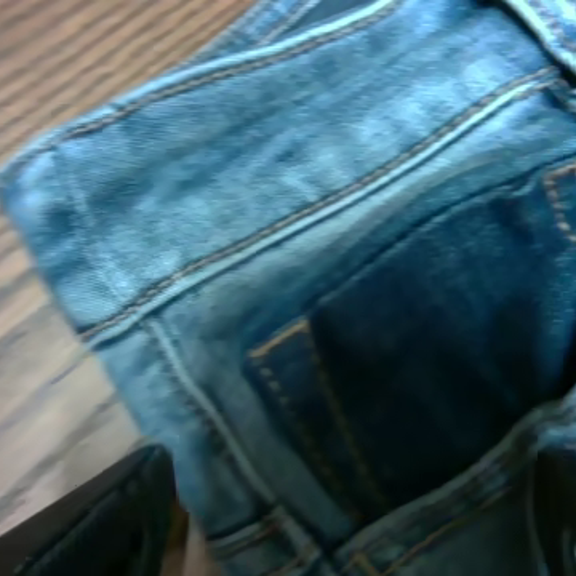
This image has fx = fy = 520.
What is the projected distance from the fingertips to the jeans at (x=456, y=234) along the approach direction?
2.6 centimeters

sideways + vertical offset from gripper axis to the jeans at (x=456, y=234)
right by 2.0 centimeters; up by 3.8 centimeters

